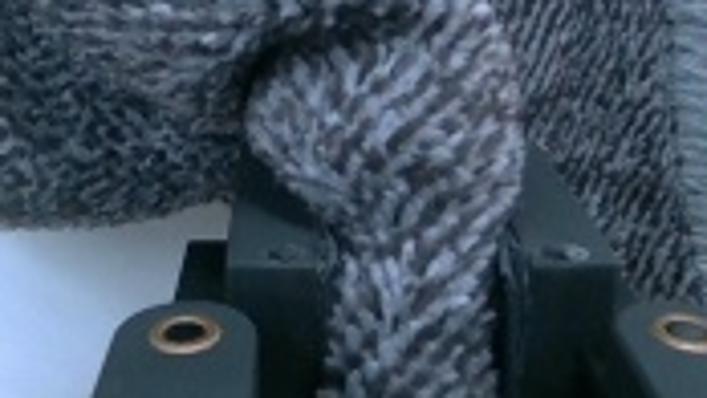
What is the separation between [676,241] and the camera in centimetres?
11.9

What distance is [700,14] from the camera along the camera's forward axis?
10.5 centimetres

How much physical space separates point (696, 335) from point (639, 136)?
0.046 metres

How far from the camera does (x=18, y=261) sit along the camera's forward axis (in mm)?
132

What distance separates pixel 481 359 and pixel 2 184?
0.054 metres

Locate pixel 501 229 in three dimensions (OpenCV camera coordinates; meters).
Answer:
(0.013, 0.003, 0.081)

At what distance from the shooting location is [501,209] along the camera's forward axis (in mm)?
81

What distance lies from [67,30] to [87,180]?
0.018 m

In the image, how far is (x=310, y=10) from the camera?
8.0 cm

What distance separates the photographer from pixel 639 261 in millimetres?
121

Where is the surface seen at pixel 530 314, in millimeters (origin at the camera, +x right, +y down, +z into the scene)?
(15, 10, 76)

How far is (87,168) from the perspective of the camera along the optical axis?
96 mm

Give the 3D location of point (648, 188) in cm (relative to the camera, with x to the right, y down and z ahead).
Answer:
(3.8, -0.2, 11.7)

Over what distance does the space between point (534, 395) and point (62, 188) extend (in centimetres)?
5.4

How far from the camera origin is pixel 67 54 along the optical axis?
0.294 ft

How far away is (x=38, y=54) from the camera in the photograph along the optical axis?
0.090 m

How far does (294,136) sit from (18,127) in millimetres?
32
